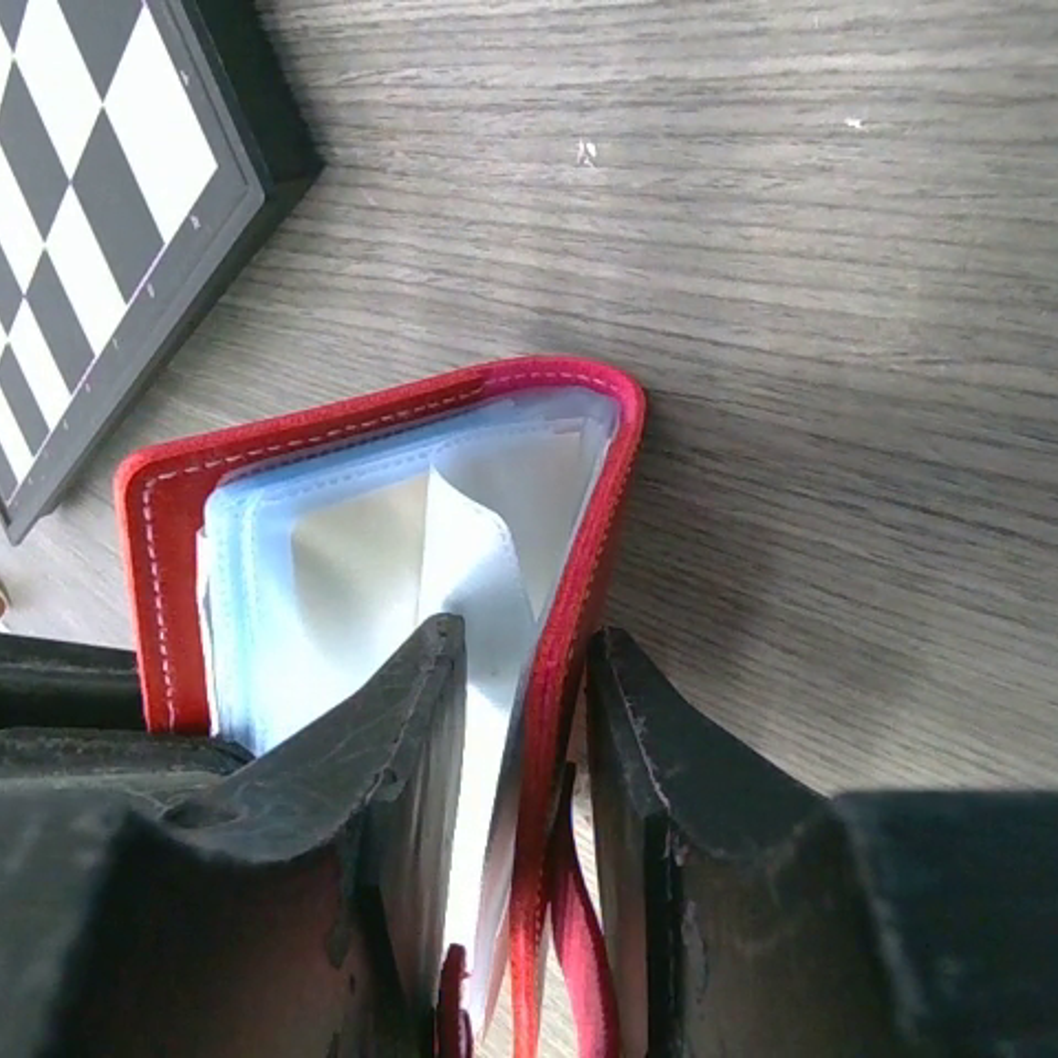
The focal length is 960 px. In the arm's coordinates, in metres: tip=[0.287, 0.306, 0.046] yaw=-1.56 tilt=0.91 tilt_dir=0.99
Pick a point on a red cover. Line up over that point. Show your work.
Red cover: at (170, 474)
Spot straight below the gripper: (523, 639)
Offset right in the image ≈ -0.024 m
Offset up in the image ≈ 0.031 m
Image right, in the arm's axes = (cos(yaw), sin(yaw)) = (cos(-1.56), sin(-1.56)) = (0.011, -1.000)
Image up, in the arm's axes = (-sin(yaw), cos(yaw)) = (1.000, 0.011)
Move = offset right × image right + offset up × image up = -0.024 × (0.011, -1.000) + 0.031 × (1.000, 0.011) = (0.031, 0.024) m
Target = tip + move = (0.287, 0.306) + (0.031, 0.024) = (0.318, 0.330) m
Length of the move = √(0.031² + 0.024²) = 0.039 m
Lined up before the move (within 0.02 m)? 0.039 ≥ 0.02, so no
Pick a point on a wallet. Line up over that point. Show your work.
Wallet: at (360, 516)
Spot straight below the gripper: (523, 639)
Offset right in the image ≈ -0.015 m
Offset up in the image ≈ 0.021 m
Image right, in the arm's axes = (cos(yaw), sin(yaw)) = (cos(-1.56), sin(-1.56)) = (0.011, -1.000)
Image up, in the arm's axes = (-sin(yaw), cos(yaw)) = (1.000, 0.011)
Move = offset right × image right + offset up × image up = -0.015 × (0.011, -1.000) + 0.021 × (1.000, 0.011) = (0.021, 0.015) m
Target = tip + move = (0.287, 0.306) + (0.021, 0.015) = (0.308, 0.321) m
Length of the move = √(0.021² + 0.015²) = 0.026 m
Lined up before the move (within 0.02 m)? 0.026 ≥ 0.02, so no
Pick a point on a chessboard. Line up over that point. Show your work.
Chessboard: at (80, 159)
Spot straight below the gripper: (523, 639)
Offset right in the image ≈ -0.167 m
Offset up in the image ≈ 0.064 m
Image right, in the arm's axes = (cos(yaw), sin(yaw)) = (cos(-1.56), sin(-1.56)) = (0.011, -1.000)
Image up, in the arm's axes = (-sin(yaw), cos(yaw)) = (1.000, 0.011)
Move = offset right × image right + offset up × image up = -0.167 × (0.011, -1.000) + 0.064 × (1.000, 0.011) = (0.062, 0.168) m
Target = tip + move = (0.287, 0.306) + (0.062, 0.168) = (0.349, 0.474) m
Length of the move = √(0.062² + 0.168²) = 0.179 m
Lined up before the move (within 0.02 m)? 0.179 ≥ 0.02, so no
